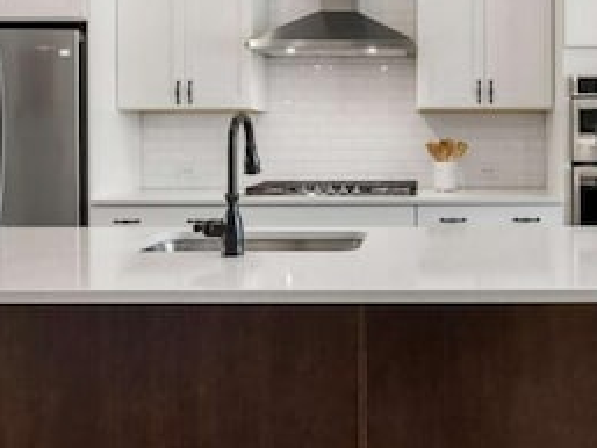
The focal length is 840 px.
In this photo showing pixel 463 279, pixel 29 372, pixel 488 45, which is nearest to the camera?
pixel 463 279

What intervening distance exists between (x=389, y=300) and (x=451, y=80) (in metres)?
2.69

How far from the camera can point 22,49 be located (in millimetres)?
4153

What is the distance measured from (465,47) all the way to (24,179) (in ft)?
7.33

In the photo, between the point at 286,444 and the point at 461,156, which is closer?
the point at 286,444

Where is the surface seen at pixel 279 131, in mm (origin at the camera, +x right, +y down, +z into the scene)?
(-97, -535, 4849)

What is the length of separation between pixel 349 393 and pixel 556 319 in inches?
20.9

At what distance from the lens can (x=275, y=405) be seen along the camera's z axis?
2123mm

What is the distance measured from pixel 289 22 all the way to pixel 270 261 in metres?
2.79

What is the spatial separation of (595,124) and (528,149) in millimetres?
813

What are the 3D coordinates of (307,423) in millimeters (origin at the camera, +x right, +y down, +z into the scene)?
(32, 478, 2121)

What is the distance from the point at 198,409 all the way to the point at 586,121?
8.02 ft

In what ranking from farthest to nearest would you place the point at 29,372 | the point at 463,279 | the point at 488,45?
the point at 488,45
the point at 29,372
the point at 463,279

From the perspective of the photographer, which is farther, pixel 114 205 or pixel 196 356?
pixel 114 205

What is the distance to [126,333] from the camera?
216cm

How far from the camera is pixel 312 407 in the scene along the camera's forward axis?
2.11 metres

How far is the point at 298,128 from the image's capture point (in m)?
4.83

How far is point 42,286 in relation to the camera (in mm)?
1951

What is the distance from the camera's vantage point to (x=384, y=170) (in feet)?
15.7

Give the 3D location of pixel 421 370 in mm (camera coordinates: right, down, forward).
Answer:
(304, 354, 2069)

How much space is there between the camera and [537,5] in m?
4.12

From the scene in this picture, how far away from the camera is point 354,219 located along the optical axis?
4.14 meters
